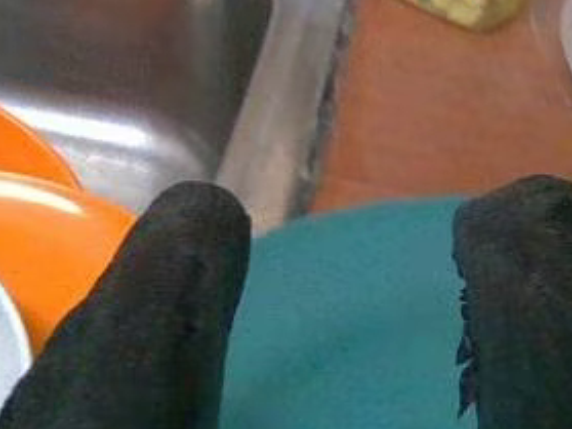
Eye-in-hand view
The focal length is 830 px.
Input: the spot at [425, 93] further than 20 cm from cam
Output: Yes
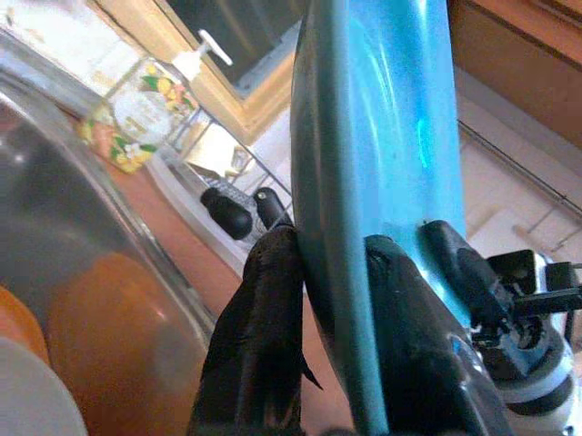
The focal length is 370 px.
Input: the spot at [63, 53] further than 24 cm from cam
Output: Yes
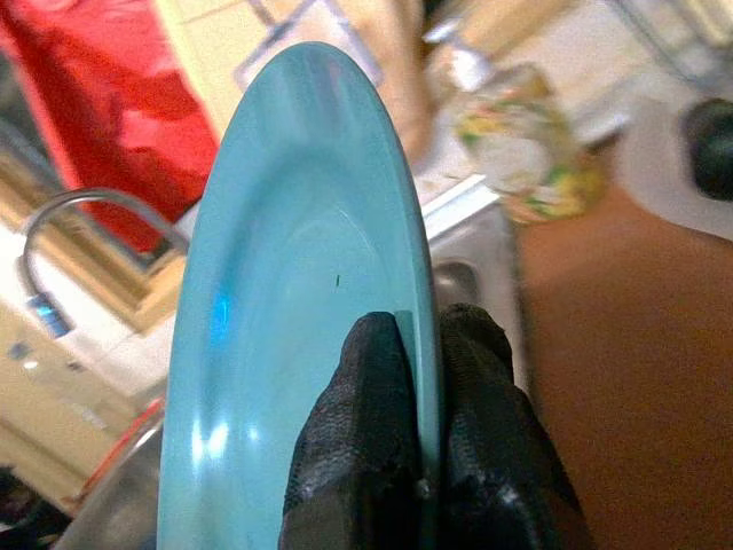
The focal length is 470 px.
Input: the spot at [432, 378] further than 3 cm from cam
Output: Yes
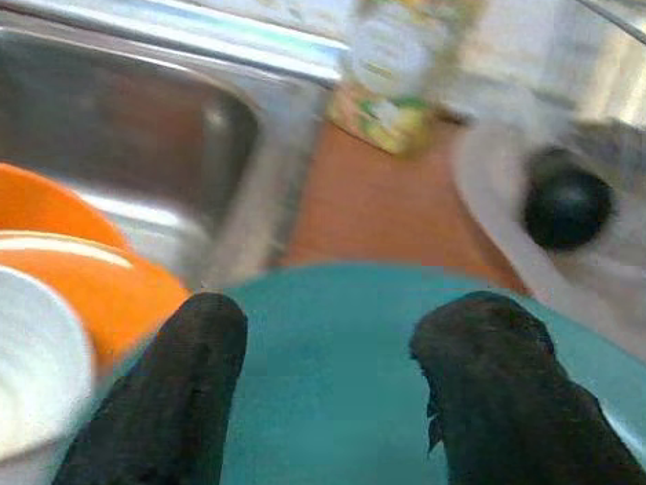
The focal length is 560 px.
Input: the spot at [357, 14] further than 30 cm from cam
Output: Yes
